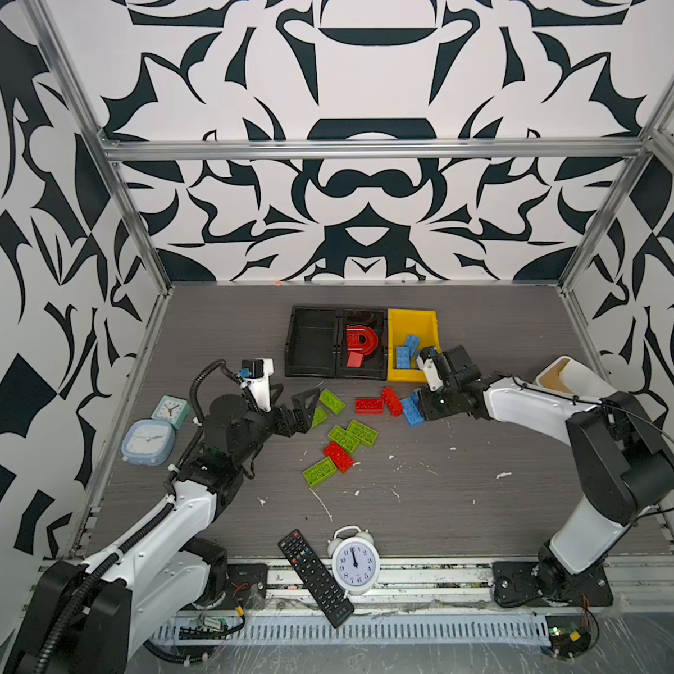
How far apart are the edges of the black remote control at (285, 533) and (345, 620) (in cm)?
17.6
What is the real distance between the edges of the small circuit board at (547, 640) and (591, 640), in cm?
7.0
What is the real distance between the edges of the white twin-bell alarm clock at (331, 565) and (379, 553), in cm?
8.8
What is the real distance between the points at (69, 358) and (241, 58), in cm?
68.8
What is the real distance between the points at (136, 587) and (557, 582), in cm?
60.0
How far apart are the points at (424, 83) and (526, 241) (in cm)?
53.8
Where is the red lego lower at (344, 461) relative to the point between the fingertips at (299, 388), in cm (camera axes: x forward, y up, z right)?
5.8, -16.2, 8.7
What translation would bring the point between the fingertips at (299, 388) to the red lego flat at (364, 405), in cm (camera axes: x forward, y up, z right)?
15.0, -6.1, 13.3
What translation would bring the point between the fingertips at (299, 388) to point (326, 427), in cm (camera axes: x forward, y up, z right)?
11.5, -10.2, 4.7
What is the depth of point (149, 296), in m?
1.252
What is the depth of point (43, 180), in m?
0.795
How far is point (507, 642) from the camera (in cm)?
70.7
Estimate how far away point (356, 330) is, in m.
1.120
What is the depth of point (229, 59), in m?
0.827
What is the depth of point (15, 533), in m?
0.725
